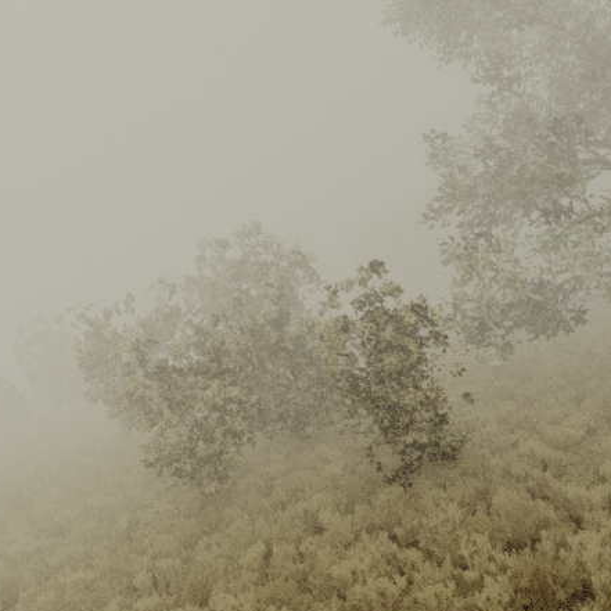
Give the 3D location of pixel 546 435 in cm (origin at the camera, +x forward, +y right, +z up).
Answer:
(951, 483, -266)

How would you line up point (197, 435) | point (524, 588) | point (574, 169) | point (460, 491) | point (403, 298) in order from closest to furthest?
point (524, 588) → point (460, 491) → point (197, 435) → point (574, 169) → point (403, 298)

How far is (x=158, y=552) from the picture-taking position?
833 cm

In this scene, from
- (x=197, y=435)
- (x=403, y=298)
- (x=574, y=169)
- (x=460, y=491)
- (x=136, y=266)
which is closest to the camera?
(x=460, y=491)

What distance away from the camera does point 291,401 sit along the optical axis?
1173 cm

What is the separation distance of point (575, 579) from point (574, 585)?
0.07m

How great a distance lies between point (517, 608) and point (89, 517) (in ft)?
29.8

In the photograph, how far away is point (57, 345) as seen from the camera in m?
30.9

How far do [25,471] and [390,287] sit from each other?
49.8ft

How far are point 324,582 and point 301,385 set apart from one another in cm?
642

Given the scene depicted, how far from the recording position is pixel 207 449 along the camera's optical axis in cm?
946

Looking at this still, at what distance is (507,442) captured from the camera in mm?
10192

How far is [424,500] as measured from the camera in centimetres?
820

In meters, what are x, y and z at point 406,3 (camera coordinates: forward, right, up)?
(13.36, 2.92, 8.96)

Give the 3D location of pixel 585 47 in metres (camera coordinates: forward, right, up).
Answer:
(12.83, 7.62, 7.10)

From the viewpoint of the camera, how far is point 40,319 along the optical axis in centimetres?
3060

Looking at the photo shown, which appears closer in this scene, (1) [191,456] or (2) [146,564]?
(2) [146,564]

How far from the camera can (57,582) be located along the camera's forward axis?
24.1 ft

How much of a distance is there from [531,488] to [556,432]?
1.94m

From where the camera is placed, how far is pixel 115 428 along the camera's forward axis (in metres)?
21.2

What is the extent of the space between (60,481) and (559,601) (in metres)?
13.8

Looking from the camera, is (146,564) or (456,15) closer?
(146,564)

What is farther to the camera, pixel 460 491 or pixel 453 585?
pixel 460 491
